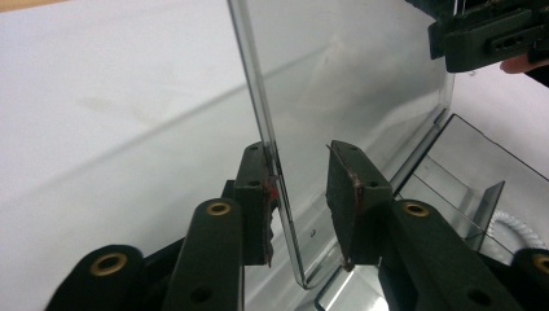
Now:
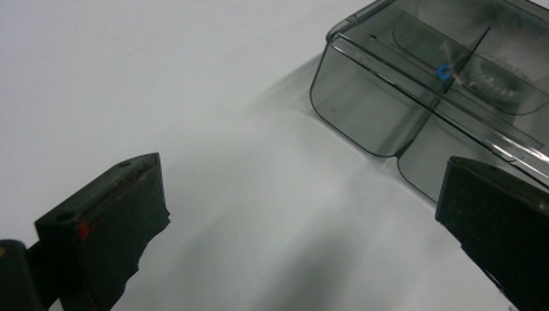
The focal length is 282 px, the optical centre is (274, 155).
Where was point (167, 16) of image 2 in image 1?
[137, 176]
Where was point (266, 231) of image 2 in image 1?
out of view
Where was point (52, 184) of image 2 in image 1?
out of view
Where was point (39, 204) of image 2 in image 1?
out of view
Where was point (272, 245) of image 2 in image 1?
out of view
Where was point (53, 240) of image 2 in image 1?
on the gripper
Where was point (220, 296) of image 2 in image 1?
out of view
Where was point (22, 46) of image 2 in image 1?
out of view
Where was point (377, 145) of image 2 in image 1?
out of view
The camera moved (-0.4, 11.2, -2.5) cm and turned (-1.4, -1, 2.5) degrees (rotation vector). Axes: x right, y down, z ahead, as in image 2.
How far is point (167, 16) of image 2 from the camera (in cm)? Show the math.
Same point in image 1: (137, 176)
Lens distortion: small
Corrected for the turn = (137, 176) rotated by (1.4, 1, -2.5) degrees = (144, 175)
Parallax in y = 175 - 16 = 159 px
Pixels from centre = 175 - 155 = 20 px
Depth = (focal length · move down - pixels from centre · move ahead) / parallax = (282 · 11.2 - 20 · (-2.5)) / 159 = (3158.4 - (-50)) / 159 = 3208.4 / 159 = 20.2 cm
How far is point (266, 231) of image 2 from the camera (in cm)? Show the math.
Same point in image 1: out of view, so can't triangulate
Estimated depth ≈ 12.6 cm
